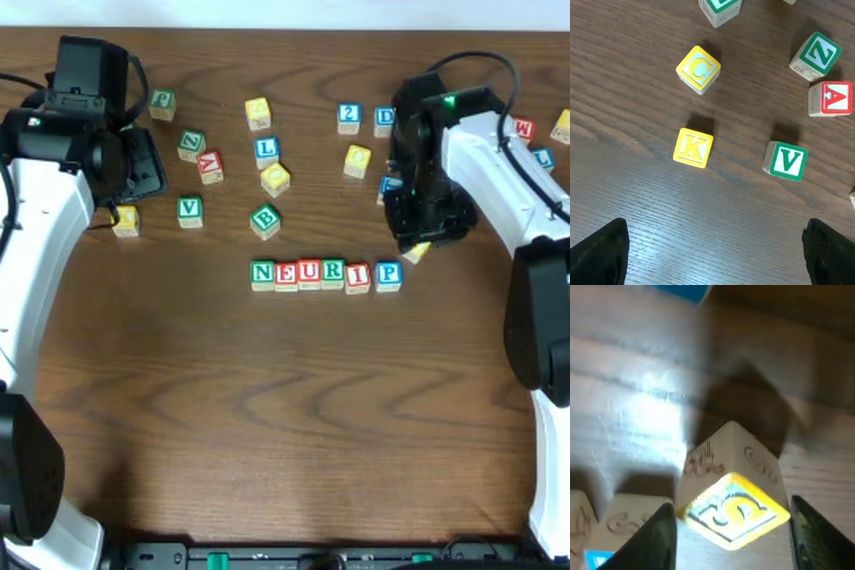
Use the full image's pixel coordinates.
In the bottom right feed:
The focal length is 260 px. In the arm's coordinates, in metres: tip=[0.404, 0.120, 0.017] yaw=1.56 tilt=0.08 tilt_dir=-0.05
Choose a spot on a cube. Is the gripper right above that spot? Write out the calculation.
Cube: at (729, 471)
Where the gripper would land: (724, 520)
Offset right in the picture ≈ 0.002 m
Offset up in the picture ≈ 0.024 m
Picture right, in the arm's axes = (cos(yaw), sin(yaw)) = (cos(1.56), sin(1.56)) = (0.011, 1.000)
Picture up, in the arm's axes = (-sin(yaw), cos(yaw)) = (-1.000, 0.011)
Move = offset right × picture right + offset up × picture up = 0.002 × (0.011, 1.000) + 0.024 × (-1.000, 0.011) = (-0.024, 0.002) m
Target = tip + move = (0.404, 0.120) + (-0.024, 0.002) = (0.380, 0.122) m
Length of the move = √((-0.024)² + 0.002²) = 0.024 m
Lined up (within 0.02 m)? 0.024 ≥ 0.02, so no
